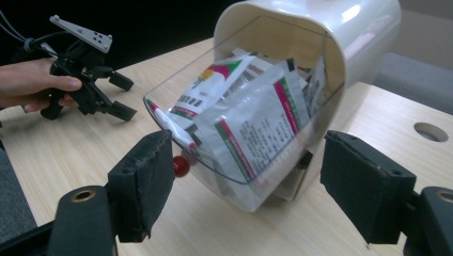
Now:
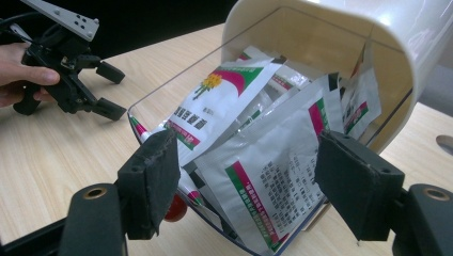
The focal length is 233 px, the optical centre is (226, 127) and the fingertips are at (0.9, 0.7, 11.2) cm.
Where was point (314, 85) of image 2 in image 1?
[276, 67]
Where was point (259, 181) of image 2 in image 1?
[239, 134]
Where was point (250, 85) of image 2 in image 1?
[233, 73]
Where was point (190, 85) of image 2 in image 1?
[189, 80]
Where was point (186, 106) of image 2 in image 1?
[187, 93]
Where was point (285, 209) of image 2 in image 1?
[261, 158]
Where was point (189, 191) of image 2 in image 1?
[189, 143]
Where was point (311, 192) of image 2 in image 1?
[281, 147]
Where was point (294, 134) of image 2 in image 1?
[263, 102]
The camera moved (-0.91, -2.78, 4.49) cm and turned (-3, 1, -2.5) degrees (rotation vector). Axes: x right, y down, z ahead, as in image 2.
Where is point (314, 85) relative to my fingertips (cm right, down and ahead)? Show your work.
Match in image 1: (276, 67)
Lens distortion: small
With the camera's turn undone = (276, 67) rotated by (3, -1, 2.5) degrees = (275, 56)
Disparity in x = 275 - 314 = -39 px
Pixels from centre = 275 - 226 = 49 px
Depth = (focal length · move right - pixels from centre · move ahead) / disparity = (233 · (-0.91) - 49 · 4.49) / (-39) = (-212.03 - 220.01) / (-39) = -432.04 / (-39) = 11.1 cm
Right of the camera = (x - centre x) · depth / focal length = (314 - 226) · 11.1 / 233 = 4.2 cm
Down from the camera = (y - centre y) · depth / focal length = (85 - 127) · 11.1 / 233 = -2.0 cm
From the fingertips = (right, down, depth) - fingertips = (4.2, -2.0, 11.1) - (0.9, 0.7, 11.2) = (3.3, -2.7, -0.1) cm
Would closing now pinch that exact spot? no
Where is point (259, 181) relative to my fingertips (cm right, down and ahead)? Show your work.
Match in image 1: (239, 134)
Lens distortion: small
With the camera's turn undone = (239, 134) rotated by (3, -1, 2.5) degrees = (235, 122)
Disparity in y = 122 - 181 = -59 px
Pixels from centre = 122 - 127 = -5 px
Depth = (focal length · move down - pixels from centre · move ahead) / disparity = (233 · (-2.78) - (-5) · 4.49) / (-59) = (-647.74 - (-22.45)) / (-59) = -625.29 / (-59) = 10.6 cm
Right of the camera = (x - centre x) · depth / focal length = (259 - 226) · 10.6 / 233 = 1.5 cm
Down from the camera = (y - centre y) · depth / focal length = (181 - 127) · 10.6 / 233 = 2.5 cm
From the fingertips = (right, down, depth) - fingertips = (1.5, 2.5, 10.6) - (0.9, 0.7, 11.2) = (0.6, 1.8, -0.6) cm
Would closing now pinch that exact spot? maybe
